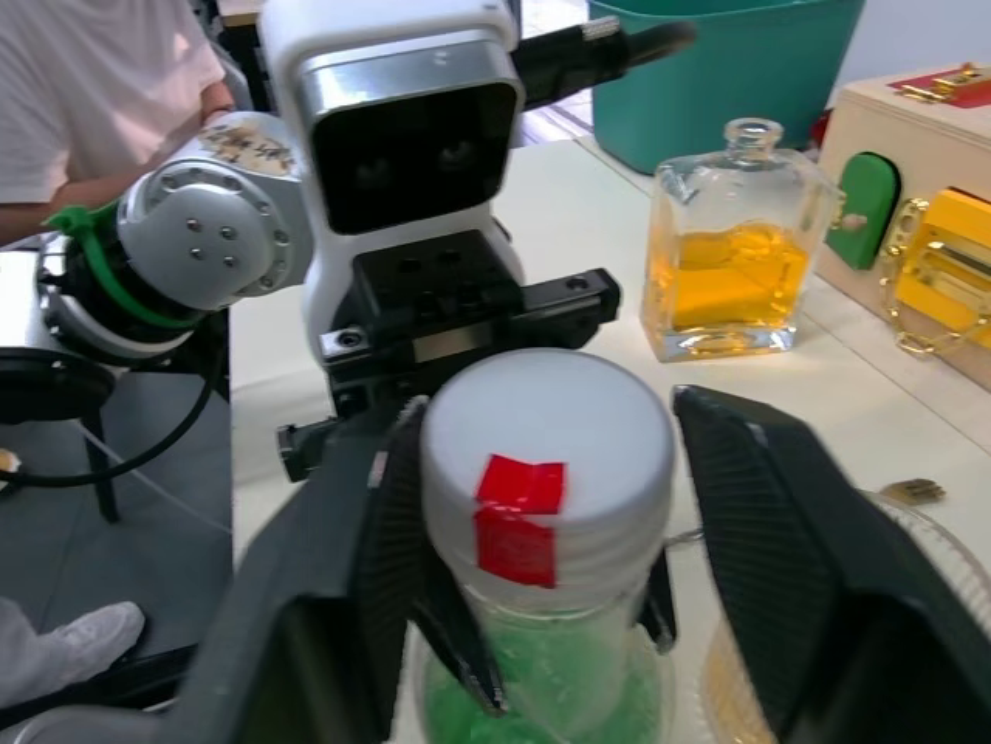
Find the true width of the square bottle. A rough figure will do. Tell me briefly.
The breadth of the square bottle is about 9 cm.
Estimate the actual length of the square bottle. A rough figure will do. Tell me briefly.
At full length, the square bottle measures close to 14 cm.
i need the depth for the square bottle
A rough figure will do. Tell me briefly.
The square bottle has a depth from the camera of 35 cm.
